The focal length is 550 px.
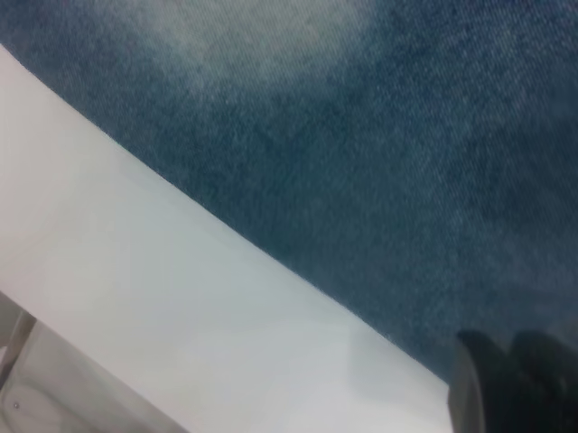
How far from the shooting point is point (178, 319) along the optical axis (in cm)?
23.1

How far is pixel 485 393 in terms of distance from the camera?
0.316 feet

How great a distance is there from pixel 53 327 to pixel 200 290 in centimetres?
7.7

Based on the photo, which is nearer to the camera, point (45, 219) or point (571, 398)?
point (571, 398)

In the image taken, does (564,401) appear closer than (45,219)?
Yes

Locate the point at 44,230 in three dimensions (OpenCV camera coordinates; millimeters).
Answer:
(-108, 4, 249)

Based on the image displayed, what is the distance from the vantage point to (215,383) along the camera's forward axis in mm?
229

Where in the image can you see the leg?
(361, 161)

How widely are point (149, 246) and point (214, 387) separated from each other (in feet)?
0.213

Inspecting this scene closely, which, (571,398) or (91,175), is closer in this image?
(571,398)

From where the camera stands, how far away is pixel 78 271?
9.62 inches

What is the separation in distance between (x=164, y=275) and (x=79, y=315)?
0.046 m

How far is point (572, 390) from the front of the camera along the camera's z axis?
10.3cm

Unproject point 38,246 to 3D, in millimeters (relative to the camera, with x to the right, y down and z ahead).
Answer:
(-111, 11, 250)

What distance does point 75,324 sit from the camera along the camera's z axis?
0.247m

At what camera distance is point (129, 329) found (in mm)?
238

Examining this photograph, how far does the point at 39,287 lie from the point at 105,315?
0.118 feet

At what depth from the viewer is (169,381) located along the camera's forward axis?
235 mm
